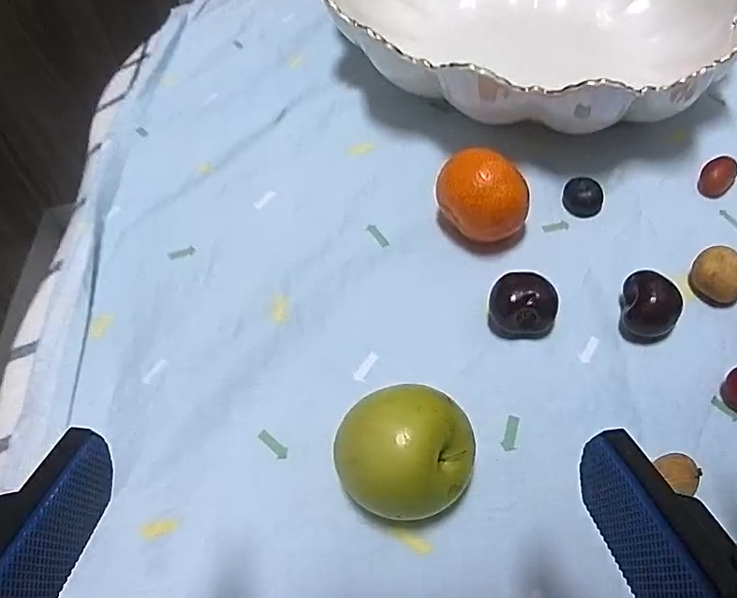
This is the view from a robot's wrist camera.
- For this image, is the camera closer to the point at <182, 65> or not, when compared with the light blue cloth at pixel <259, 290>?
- No.
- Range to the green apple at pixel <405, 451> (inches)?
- About 7.1 in.
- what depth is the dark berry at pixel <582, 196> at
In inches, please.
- About 10.8 in.
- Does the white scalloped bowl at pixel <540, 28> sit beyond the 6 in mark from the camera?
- Yes.
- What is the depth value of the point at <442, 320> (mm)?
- About 253 mm.
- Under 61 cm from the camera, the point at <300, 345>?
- Yes.
